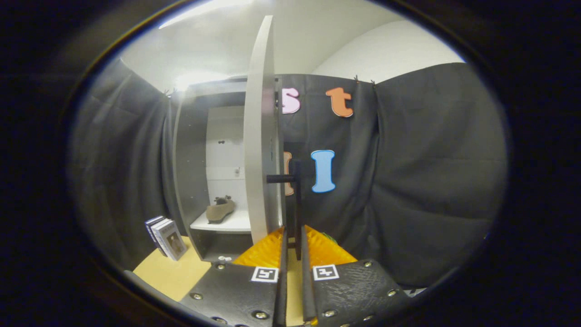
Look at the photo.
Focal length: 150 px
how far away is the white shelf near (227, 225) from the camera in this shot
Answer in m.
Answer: 0.470
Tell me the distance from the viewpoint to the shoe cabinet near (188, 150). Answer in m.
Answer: 0.486
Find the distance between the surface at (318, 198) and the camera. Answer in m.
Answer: 1.042
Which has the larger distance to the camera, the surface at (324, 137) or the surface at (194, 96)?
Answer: surface at (324, 137)
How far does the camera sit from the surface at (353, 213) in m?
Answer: 1.079
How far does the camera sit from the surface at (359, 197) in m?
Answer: 1.073
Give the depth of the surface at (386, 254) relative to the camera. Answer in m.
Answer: 0.790
